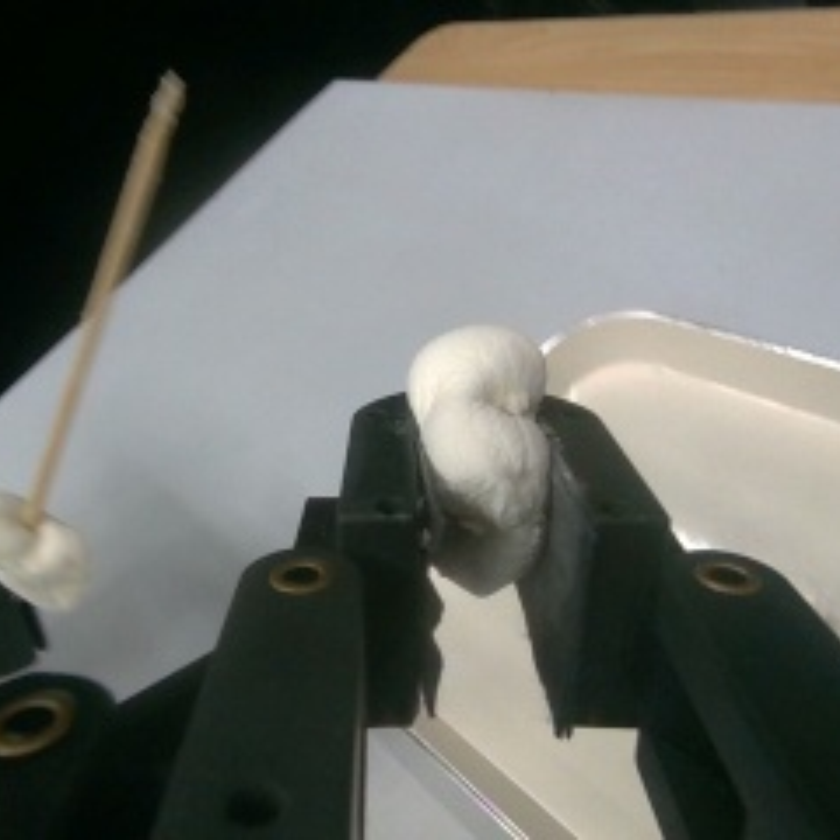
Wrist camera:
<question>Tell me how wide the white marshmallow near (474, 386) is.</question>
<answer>15 mm.</answer>
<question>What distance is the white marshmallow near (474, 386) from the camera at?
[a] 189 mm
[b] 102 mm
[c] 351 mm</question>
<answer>[b]</answer>
